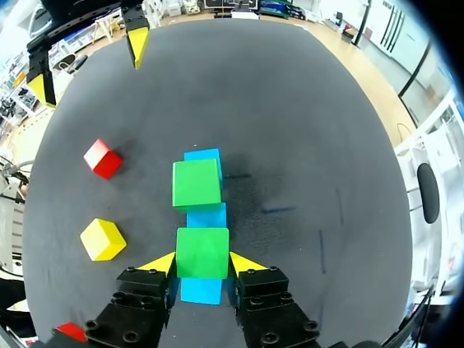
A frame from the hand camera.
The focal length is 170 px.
width of the green cube @ (x=202, y=249) in scene	1in
